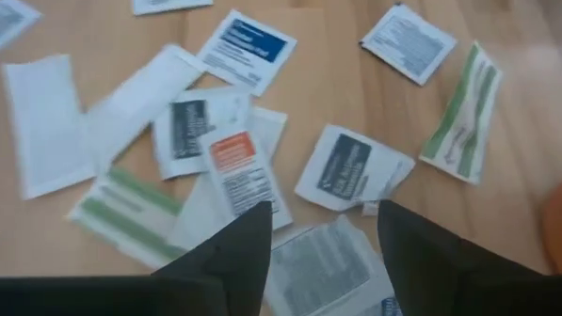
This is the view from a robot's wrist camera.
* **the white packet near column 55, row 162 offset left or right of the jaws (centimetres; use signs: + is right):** -14.3
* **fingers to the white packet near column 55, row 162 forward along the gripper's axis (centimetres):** 5.7
